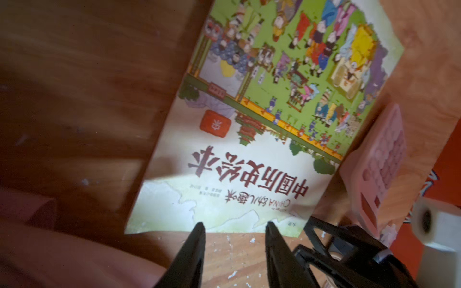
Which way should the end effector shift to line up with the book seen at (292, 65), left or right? Right.
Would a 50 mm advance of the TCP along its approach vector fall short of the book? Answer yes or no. Yes.
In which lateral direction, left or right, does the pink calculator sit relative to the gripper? Right.
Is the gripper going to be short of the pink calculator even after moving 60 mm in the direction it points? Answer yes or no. Yes.
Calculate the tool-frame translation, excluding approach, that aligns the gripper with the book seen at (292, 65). Right: 47 mm, then up: 79 mm.
